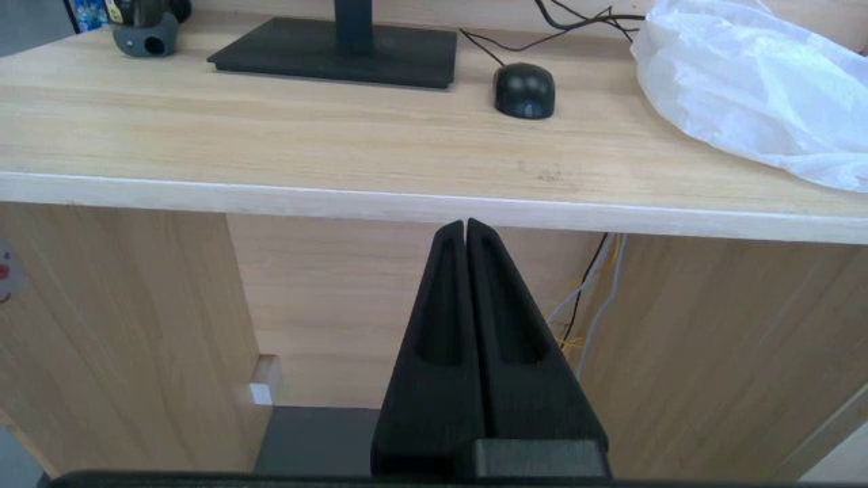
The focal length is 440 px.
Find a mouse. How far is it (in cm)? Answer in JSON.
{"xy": [522, 80], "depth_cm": 35.5}
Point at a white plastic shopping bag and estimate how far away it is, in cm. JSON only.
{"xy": [752, 82], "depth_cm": 29.6}
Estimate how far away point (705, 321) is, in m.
0.58
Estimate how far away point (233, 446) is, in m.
0.90
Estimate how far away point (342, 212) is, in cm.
25.4
